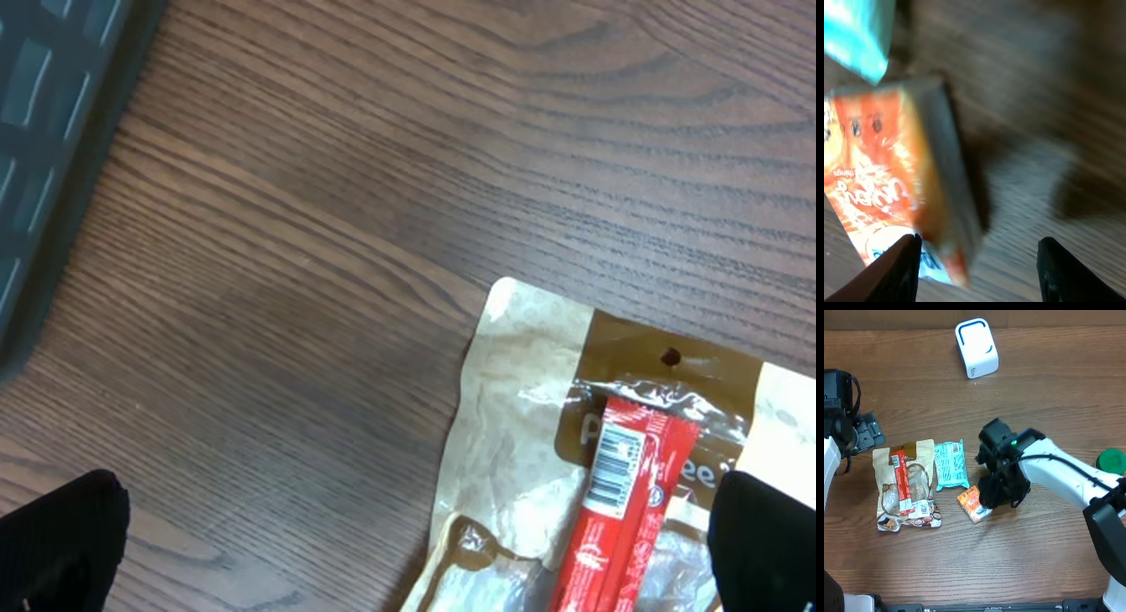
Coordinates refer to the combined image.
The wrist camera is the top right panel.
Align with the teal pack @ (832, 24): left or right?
Left, no doubt.
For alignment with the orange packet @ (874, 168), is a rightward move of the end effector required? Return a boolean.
false
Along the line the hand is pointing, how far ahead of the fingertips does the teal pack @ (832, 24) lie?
0.9 centimeters more.
